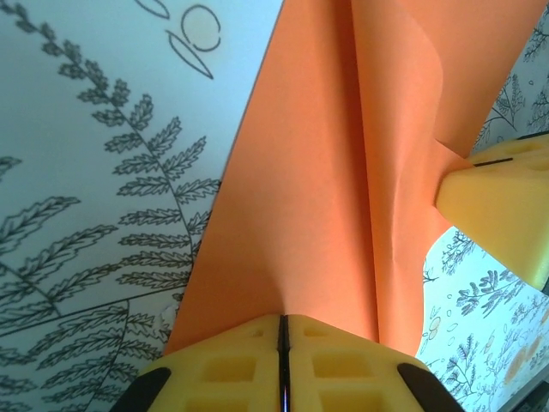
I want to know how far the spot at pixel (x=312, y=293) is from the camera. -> Roughly 97 millimetres.
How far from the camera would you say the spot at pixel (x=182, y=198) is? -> It's 66 millimetres away.
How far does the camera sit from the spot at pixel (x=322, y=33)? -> 72 millimetres.
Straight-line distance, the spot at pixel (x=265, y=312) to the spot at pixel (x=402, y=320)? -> I'd say 65 millimetres.
